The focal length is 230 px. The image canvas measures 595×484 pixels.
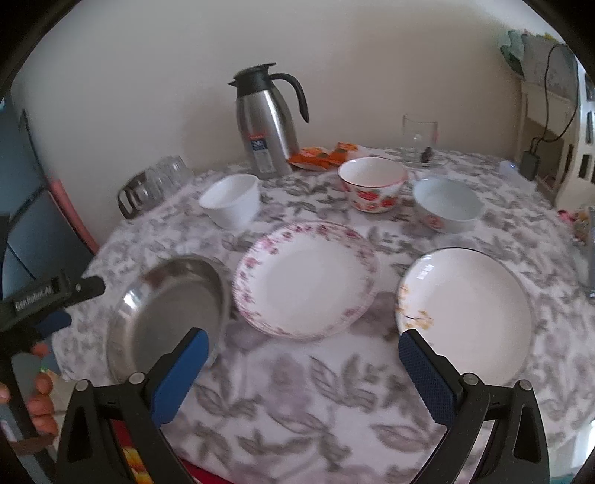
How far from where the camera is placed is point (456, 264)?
0.242 m

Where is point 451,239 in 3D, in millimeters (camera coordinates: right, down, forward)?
(223, -35, 289)

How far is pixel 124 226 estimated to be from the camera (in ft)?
1.899

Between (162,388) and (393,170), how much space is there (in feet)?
1.360

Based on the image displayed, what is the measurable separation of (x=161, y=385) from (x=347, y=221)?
33.7 cm

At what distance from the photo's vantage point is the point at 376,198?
32.4cm

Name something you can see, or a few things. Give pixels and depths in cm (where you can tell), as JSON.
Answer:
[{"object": "black-rimmed white plate", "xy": [465, 313], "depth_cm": 21.1}, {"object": "pale blue bowl", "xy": [446, 203], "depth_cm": 30.8}, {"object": "steel thermos jug", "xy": [266, 119], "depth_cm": 41.9}, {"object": "plain white bowl", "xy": [232, 199]}, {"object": "strawberry bowl", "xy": [372, 182]}, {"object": "pink-flowered plate", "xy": [305, 276], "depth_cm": 29.6}]

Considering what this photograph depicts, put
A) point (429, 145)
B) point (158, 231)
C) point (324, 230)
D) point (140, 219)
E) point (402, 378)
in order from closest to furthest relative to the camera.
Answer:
point (402, 378)
point (324, 230)
point (429, 145)
point (158, 231)
point (140, 219)

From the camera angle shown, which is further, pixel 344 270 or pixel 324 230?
pixel 324 230

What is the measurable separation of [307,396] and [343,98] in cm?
64.5

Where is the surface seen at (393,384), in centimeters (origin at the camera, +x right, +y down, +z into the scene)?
(8.9, 11.8, 18.6)

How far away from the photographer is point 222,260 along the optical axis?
35.3 centimetres

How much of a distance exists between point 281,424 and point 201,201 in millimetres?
380

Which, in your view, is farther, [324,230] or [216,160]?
[216,160]

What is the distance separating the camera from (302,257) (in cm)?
31.9

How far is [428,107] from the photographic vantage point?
448 mm

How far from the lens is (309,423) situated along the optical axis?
17.7cm

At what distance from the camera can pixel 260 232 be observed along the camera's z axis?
0.378 m
